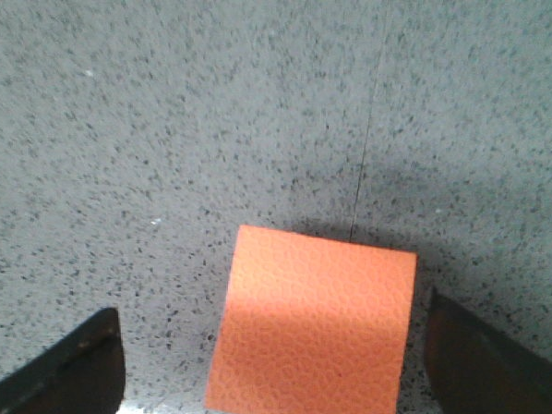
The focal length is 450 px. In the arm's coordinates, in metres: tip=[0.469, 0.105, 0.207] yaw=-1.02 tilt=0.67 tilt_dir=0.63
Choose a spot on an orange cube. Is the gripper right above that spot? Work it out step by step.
Orange cube: pixel (308, 358)
Spot straight below the gripper: (283, 340)
Gap right in the picture ≈ 0.007 m
Gap up in the picture ≈ -0.006 m
Picture right, in the arm's axes = (cos(yaw), sin(yaw)) = (cos(-1.02), sin(-1.02)) = (0.523, -0.852)
Picture up, in the arm's axes = (-sin(yaw), cos(yaw)) = (0.852, 0.523)
Move = gap right * picture right + gap up * picture up = 0.007 * (0.523, -0.852) + (-0.006) * (0.852, 0.523) = (-0.001, -0.009) m
Target = tip + move = (0.469, 0.105) + (-0.001, -0.009) = (0.468, 0.096) m
Distance to move = sqrt((-0.001)^2 + (-0.009)^2) = 0.009 m
Lined up (within 0.02 m)? 0.009 < 0.02, so yes
